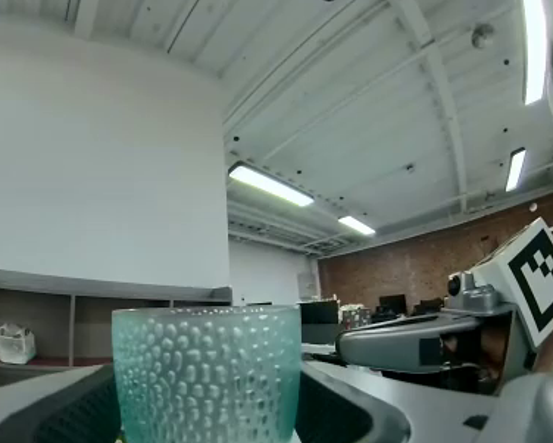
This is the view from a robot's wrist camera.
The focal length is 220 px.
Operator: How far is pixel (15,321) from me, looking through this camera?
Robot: 30.6 centimeters
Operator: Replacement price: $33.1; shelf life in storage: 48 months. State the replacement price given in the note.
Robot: $33.1
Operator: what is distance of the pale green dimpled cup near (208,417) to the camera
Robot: 6.7 centimeters
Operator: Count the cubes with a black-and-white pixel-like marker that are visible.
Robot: There is one such cube, at the right edge.
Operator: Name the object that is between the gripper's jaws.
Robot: A pale green dimpled cup
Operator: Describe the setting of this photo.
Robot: It is an indoor workspace or office with a white ceiling, white walls and a brown brick-like wall at the back.
